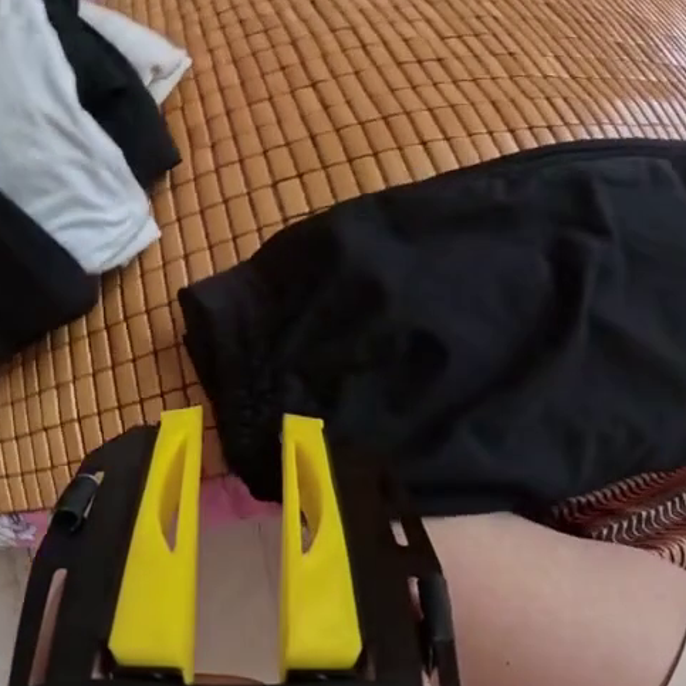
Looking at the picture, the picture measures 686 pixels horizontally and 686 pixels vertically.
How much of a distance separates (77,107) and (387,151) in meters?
0.29

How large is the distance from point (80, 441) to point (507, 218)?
18.08 inches

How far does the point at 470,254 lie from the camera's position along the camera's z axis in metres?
0.33

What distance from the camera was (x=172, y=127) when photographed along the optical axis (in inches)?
16.43

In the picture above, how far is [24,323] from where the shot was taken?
0.28 metres

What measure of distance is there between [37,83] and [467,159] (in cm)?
39.9

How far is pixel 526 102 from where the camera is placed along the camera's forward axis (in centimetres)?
40.8

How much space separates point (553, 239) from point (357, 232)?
0.18 m

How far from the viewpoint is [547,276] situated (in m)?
0.33

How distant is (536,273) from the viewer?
12.93 inches

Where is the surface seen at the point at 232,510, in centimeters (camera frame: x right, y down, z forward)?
(-9.8, 15.2, 33.2)

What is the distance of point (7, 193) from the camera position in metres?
0.25

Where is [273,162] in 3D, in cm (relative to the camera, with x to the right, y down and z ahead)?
(-6.4, -18.9, 39.5)

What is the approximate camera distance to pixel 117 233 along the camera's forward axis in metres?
0.32

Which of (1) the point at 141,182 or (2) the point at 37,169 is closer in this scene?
(2) the point at 37,169

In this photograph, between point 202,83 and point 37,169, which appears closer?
point 37,169

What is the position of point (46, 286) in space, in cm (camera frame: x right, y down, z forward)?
(-23.5, -5.6, 26.4)

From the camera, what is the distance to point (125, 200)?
318mm

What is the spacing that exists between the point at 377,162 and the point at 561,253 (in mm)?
193

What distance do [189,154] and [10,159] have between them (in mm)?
200

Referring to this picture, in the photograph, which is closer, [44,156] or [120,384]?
[44,156]
